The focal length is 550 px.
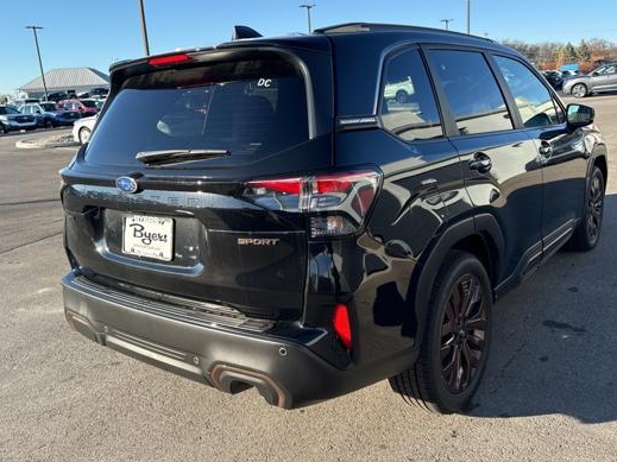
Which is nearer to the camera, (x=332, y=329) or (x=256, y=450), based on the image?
(x=332, y=329)

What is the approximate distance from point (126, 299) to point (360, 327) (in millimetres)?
1148

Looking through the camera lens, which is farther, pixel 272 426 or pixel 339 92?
pixel 272 426

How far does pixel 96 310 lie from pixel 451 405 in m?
1.79

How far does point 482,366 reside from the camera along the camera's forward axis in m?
2.97

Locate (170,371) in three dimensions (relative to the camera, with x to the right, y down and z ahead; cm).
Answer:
(-61, 62, 249)

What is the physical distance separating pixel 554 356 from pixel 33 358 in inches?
131

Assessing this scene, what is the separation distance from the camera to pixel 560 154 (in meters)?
3.99

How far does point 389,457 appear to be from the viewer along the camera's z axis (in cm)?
256

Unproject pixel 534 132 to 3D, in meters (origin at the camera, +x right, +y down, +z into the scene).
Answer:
(1.52, -0.66, 3.64)

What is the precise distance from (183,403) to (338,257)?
1580 mm

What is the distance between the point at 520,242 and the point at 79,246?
254cm

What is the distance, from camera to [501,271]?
3.15m

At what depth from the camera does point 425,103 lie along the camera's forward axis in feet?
8.76

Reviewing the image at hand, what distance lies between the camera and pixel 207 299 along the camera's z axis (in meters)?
2.34

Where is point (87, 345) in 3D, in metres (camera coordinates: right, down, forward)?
(-1.52, 0.78, 3.88)

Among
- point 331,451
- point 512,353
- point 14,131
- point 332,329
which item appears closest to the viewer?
point 332,329

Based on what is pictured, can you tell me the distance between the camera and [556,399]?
289cm

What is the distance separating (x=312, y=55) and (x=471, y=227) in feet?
3.80

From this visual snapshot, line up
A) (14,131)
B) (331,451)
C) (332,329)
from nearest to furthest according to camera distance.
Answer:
(332,329) < (331,451) < (14,131)

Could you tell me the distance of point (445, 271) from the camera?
2.57 metres

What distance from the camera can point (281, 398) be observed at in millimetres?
2162

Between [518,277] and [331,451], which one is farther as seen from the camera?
[518,277]
